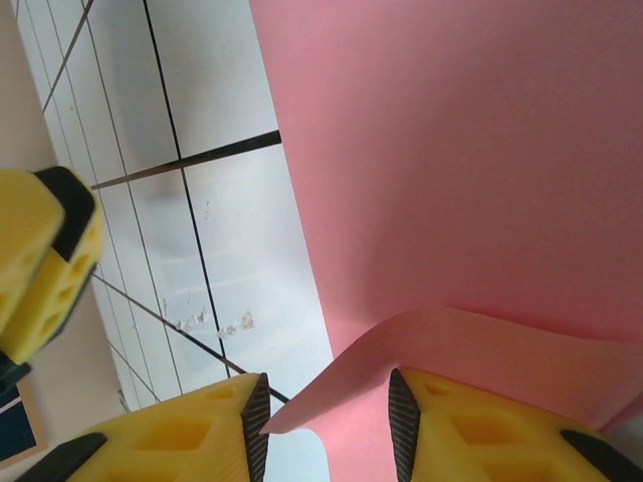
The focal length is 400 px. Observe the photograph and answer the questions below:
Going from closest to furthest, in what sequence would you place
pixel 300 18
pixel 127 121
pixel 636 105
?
1. pixel 636 105
2. pixel 300 18
3. pixel 127 121

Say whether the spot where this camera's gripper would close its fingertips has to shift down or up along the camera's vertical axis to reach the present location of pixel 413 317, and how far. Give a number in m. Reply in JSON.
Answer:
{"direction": "up", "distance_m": 0.017}

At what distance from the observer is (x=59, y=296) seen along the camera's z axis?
0.129m

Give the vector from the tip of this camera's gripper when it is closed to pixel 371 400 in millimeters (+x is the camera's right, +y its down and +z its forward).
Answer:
(12, 9, 17)

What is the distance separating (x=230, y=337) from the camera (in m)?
0.190

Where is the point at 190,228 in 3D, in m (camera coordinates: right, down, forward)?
(-0.064, -0.008, 0.193)

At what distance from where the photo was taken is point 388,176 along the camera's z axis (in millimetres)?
90

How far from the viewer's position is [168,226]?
219mm

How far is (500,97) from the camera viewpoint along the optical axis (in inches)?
2.63

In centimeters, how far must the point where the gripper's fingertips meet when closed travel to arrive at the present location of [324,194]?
5.1

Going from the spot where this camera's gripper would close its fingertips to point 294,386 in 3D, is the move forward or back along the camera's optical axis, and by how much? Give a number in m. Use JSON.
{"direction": "forward", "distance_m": 0.058}

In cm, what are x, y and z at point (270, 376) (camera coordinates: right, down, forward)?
(-2.1, 5.5, 16.6)

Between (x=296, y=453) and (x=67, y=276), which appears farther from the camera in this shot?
(x=296, y=453)

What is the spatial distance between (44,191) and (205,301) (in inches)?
4.33

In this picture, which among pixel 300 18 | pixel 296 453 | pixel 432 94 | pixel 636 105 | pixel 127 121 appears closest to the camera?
pixel 636 105

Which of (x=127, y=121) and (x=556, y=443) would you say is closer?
(x=556, y=443)

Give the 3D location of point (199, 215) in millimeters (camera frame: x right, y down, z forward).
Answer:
(-56, -14, 181)

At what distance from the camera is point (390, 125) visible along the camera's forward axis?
0.086 meters

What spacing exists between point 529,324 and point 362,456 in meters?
0.075

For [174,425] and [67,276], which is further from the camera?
[67,276]

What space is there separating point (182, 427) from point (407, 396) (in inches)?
1.70

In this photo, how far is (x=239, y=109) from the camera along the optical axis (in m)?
0.131

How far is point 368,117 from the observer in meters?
0.090

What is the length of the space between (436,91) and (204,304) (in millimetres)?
165

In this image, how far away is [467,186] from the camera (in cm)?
7.6

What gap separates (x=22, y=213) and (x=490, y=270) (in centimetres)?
10.7

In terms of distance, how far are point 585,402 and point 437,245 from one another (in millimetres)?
38
